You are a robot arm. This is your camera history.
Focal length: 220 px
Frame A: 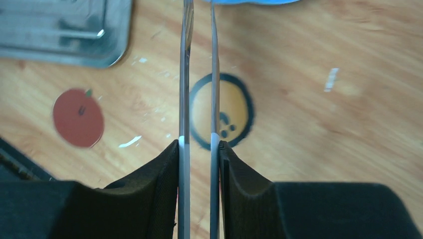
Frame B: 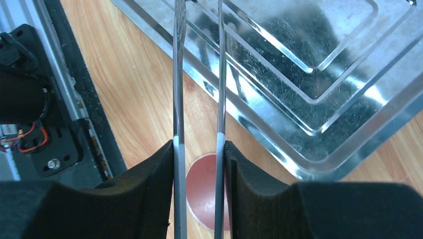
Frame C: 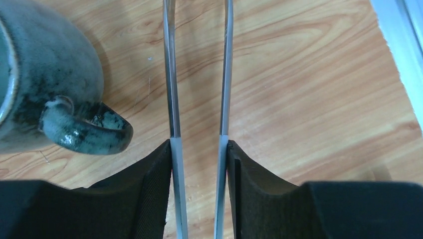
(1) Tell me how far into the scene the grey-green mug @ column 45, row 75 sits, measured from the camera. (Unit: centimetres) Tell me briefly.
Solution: 10.4 cm from the camera.
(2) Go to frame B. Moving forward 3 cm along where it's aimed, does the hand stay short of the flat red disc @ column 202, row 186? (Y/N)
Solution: N
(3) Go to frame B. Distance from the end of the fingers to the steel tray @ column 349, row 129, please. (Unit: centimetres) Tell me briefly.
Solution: About 15.5 cm.
